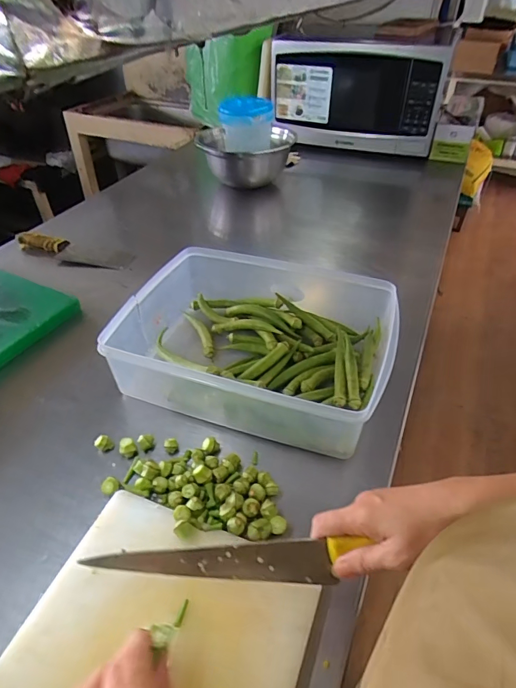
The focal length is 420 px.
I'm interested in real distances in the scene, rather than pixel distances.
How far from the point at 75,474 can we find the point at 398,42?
4.697 ft

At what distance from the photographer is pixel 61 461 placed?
54.2 centimetres

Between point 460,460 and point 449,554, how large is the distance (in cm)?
175.8

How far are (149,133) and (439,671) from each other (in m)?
1.87

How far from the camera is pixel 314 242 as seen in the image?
4.797 ft

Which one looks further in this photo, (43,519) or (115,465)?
(115,465)

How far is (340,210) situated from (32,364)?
111.6cm

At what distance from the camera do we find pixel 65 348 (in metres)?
0.69

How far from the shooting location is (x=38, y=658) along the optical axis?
376mm

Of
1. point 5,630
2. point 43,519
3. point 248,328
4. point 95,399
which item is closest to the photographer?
point 5,630

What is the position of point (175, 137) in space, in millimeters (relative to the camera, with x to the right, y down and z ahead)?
(-325, -816, 1675)

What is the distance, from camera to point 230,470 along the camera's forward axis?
51.7 cm

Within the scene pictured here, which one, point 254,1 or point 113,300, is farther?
point 113,300

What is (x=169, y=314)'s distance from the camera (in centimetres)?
76.4

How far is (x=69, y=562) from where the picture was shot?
0.43 meters

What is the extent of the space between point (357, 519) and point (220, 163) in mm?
993

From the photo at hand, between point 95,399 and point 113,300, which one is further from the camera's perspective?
point 113,300

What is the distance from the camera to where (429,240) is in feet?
3.31

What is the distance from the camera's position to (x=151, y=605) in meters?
0.40

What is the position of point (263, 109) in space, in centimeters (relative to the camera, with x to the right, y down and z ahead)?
(1.3, -60.7, 109.9)

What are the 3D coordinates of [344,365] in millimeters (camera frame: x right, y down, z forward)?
(127, 31, 621)

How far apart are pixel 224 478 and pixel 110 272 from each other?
551mm

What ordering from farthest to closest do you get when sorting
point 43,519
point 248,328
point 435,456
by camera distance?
point 435,456 → point 248,328 → point 43,519
